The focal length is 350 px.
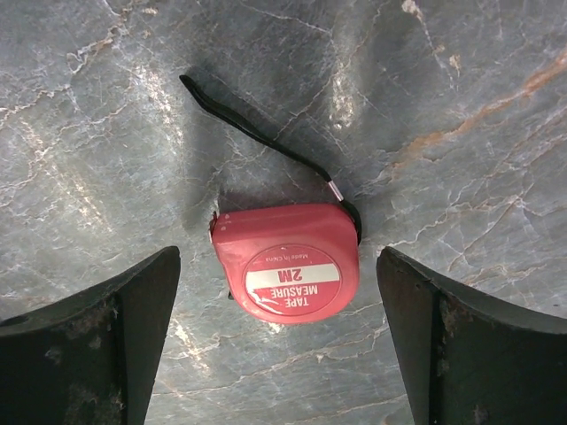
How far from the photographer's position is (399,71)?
0.12 m

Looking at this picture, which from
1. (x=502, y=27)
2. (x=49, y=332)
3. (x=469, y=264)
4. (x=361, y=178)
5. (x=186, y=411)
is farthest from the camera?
(x=186, y=411)

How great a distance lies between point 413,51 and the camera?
4.72 inches

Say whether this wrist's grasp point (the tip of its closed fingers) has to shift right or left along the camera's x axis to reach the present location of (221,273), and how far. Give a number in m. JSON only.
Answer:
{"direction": "left", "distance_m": 0.029}

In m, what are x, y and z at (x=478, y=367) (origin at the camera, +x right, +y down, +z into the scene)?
(0.043, 0.034, 0.075)

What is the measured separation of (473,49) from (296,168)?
2.99 inches

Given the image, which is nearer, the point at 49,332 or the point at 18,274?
the point at 49,332

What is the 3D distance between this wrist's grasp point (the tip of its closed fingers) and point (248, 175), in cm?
3.6

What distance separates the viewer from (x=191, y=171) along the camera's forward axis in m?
0.14

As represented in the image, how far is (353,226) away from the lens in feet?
0.47

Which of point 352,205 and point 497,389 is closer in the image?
point 497,389

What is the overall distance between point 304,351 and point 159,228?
0.12 meters

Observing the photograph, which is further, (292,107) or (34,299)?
(34,299)

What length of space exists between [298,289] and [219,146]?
7.0cm

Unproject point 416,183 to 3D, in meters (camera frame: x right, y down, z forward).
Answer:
(0.058, -0.013, 0.148)

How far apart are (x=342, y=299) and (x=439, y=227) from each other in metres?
0.06

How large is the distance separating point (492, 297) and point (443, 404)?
0.03 metres

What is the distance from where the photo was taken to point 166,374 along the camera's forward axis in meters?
0.23

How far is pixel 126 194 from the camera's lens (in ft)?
0.50

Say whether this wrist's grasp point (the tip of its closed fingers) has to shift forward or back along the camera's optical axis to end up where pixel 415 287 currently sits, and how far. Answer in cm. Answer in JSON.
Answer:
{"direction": "back", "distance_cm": 4.1}

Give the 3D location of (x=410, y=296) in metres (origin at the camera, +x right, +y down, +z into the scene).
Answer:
(0.042, 0.027, 0.112)

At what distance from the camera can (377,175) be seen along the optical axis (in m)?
0.15

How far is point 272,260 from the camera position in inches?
5.71

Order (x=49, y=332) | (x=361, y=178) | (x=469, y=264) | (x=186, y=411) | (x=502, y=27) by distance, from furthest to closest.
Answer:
(x=186, y=411) → (x=469, y=264) → (x=361, y=178) → (x=502, y=27) → (x=49, y=332)

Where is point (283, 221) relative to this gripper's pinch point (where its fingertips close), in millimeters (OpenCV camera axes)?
(3, -14, -7)

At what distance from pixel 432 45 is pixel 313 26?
0.04 m

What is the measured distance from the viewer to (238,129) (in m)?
0.14
